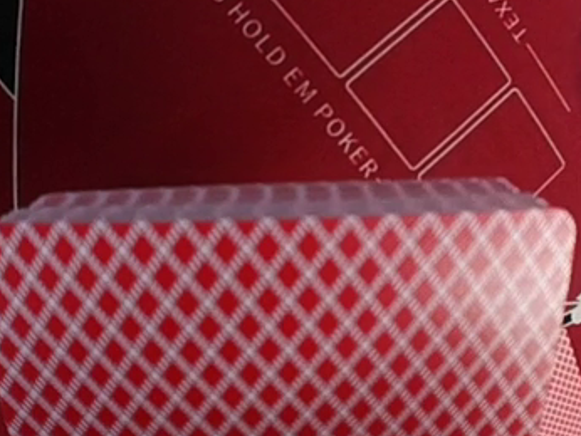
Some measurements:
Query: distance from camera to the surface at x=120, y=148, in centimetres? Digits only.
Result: 16.2
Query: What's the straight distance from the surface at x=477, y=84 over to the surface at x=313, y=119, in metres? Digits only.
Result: 0.055
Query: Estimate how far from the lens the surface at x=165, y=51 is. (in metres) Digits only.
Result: 0.156
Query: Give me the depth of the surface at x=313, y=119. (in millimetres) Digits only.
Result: 167
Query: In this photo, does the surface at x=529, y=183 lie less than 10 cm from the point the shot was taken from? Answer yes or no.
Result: no
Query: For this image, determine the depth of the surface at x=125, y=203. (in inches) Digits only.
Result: 2.3
